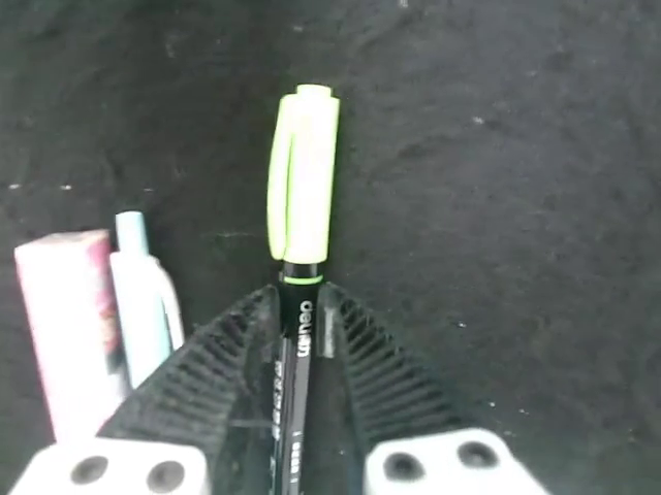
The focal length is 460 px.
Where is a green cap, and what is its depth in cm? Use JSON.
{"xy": [306, 128], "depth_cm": 11.4}
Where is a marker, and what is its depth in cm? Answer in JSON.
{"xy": [150, 319], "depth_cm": 12.4}
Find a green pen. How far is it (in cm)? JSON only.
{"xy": [302, 167], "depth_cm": 11.7}
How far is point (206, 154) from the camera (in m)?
0.119
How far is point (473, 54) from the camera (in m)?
0.110
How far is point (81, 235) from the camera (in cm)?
12.3
